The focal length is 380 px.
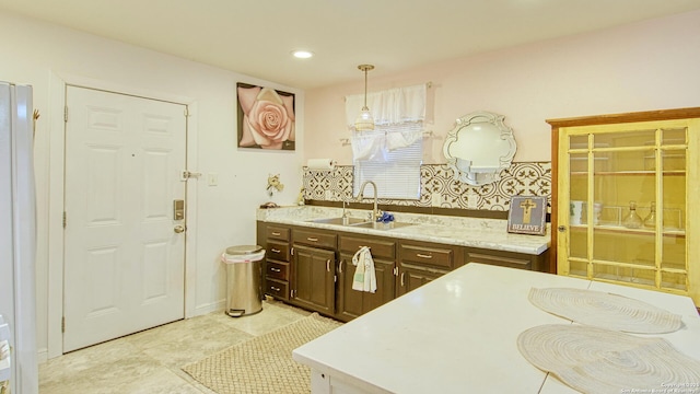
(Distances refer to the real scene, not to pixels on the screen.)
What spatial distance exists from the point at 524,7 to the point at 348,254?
7.10 ft

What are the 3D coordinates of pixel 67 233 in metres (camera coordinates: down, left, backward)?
(0.26, 2.02, -2.74)

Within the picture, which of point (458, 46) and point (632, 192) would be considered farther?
point (458, 46)

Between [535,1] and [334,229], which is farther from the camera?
[334,229]

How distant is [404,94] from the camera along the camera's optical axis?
3598 mm

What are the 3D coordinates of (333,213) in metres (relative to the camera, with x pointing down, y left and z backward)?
(0.18, 0.18, -4.18)

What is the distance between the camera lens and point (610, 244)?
2.37 metres

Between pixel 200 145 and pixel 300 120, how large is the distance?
1.28m

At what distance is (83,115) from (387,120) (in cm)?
249

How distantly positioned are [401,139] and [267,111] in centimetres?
144

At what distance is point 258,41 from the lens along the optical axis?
9.45ft

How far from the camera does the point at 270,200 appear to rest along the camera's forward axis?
4.14 m

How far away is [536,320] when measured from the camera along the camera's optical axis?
3.83 feet

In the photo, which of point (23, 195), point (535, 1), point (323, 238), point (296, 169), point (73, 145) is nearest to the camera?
point (23, 195)

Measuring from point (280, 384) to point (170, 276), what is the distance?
1552mm

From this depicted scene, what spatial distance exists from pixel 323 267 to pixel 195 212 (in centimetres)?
125

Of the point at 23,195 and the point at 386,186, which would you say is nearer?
the point at 23,195

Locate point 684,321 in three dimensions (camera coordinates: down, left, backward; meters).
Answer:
(0.38, -1.02, -1.17)

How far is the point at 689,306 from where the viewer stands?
1315mm

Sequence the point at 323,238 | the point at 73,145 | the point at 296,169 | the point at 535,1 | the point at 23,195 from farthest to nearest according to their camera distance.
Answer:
the point at 296,169 → the point at 323,238 → the point at 73,145 → the point at 535,1 → the point at 23,195

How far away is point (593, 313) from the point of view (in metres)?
1.22

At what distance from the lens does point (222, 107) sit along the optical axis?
12.0 ft

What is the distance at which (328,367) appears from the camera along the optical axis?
2.90 ft
